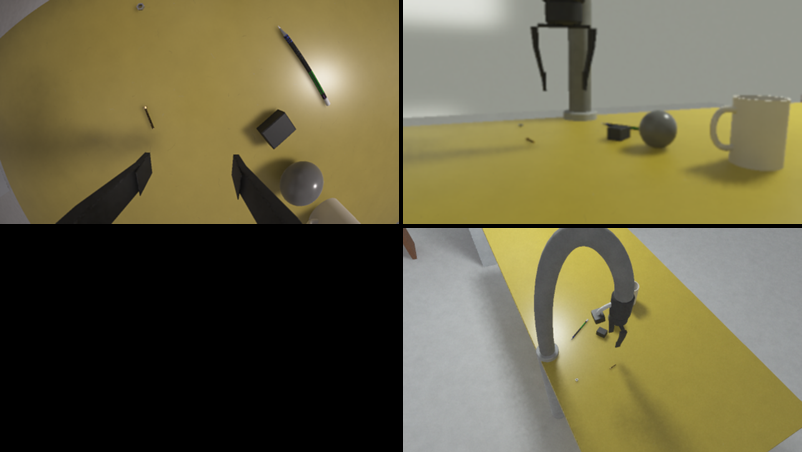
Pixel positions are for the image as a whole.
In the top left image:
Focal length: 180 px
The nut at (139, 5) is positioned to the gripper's left.
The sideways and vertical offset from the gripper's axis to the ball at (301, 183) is 5.3 inches to the right and 2.2 inches down.
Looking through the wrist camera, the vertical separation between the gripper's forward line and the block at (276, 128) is 0.3 inches up.
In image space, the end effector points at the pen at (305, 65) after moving up.
